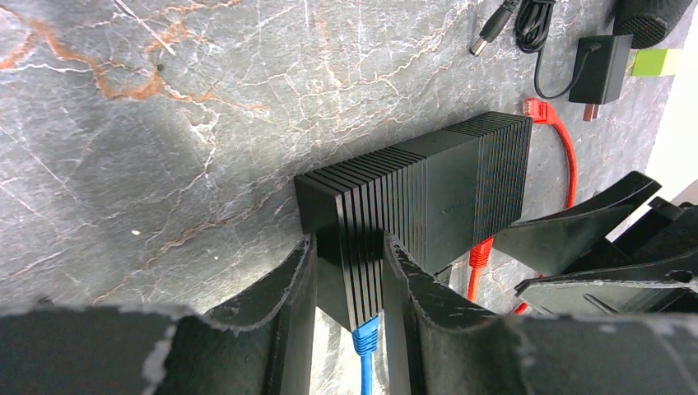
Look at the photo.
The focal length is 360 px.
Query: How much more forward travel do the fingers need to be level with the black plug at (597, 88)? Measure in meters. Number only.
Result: 0.15
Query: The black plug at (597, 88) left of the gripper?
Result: No.
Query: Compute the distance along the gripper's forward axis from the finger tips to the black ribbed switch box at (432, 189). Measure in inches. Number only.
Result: 1
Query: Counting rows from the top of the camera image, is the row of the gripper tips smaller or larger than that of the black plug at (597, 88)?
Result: Larger.
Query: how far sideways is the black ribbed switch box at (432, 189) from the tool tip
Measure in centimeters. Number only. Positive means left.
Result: -4
